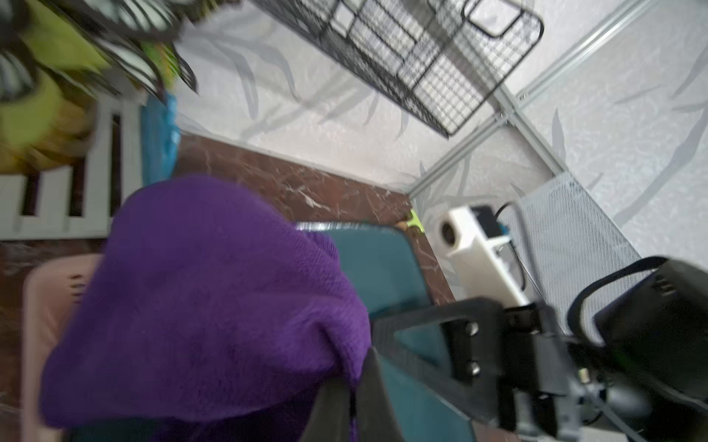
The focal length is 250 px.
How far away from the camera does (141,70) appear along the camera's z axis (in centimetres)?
17.1

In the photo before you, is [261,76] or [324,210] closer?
[261,76]

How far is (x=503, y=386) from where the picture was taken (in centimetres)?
14.2

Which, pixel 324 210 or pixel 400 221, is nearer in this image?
pixel 324 210

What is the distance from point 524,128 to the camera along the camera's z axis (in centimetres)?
67.3

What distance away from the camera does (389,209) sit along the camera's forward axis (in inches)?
29.16

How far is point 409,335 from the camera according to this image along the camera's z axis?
16.3 centimetres

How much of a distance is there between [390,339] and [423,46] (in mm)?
481

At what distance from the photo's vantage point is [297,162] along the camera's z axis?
1.900 ft

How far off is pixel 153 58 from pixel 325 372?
0.753 ft

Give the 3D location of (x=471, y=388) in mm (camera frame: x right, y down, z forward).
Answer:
(68, 91, 142)

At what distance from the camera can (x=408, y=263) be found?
0.582ft

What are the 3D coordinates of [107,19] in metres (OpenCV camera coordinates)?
(-0.119, -0.091, 0.120)

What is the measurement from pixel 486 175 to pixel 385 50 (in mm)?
504

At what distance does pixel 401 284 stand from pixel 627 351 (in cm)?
14.7

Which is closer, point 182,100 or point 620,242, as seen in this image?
point 182,100

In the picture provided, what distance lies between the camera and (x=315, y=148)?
23.93 inches

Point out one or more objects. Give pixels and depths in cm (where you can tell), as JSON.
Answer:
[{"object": "plate", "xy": [376, 263], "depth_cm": 16.9}, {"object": "cloth", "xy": [210, 298]}]
